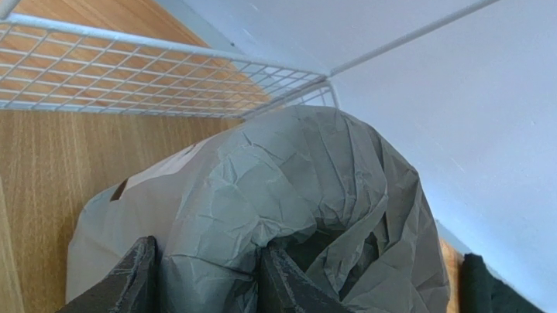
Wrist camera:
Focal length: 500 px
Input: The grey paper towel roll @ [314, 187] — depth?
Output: 14.2 cm
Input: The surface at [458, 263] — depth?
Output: 57.2 cm
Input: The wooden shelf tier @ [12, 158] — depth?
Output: 20.9 cm
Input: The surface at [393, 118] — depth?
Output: 45.2 cm
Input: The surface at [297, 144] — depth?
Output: 14.2 cm
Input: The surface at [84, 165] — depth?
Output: 23.7 cm
